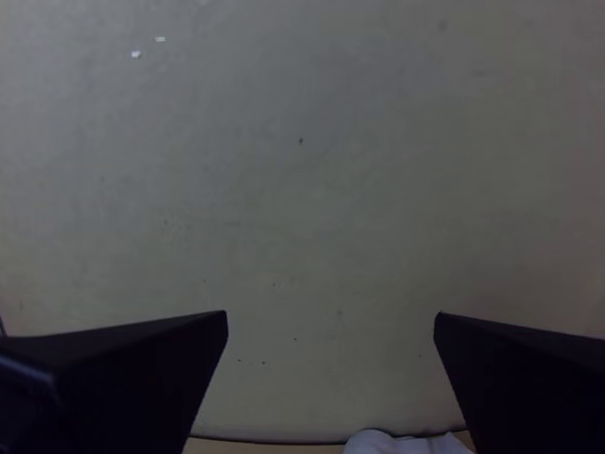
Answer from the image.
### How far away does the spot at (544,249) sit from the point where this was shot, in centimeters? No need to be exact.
Roughly 38 cm

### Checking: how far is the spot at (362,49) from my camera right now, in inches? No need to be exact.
Roughly 12 in

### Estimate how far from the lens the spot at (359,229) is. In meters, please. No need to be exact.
Roughly 0.36 m

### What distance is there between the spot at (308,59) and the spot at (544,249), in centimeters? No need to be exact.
Roughly 36 cm

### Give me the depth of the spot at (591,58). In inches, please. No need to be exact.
Roughly 12 in

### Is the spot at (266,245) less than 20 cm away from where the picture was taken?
Nope

